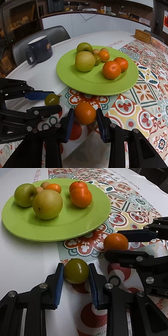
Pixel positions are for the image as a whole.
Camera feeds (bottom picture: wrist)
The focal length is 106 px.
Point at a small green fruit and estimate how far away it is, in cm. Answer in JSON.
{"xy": [76, 273], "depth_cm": 10.3}
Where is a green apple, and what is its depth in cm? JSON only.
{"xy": [25, 195], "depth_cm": 16.8}
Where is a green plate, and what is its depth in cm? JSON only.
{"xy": [60, 227], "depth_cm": 15.3}
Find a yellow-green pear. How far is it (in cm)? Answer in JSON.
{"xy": [48, 204], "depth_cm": 14.5}
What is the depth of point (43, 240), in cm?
12.9
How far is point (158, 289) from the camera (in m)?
0.054
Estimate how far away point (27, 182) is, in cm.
30.3
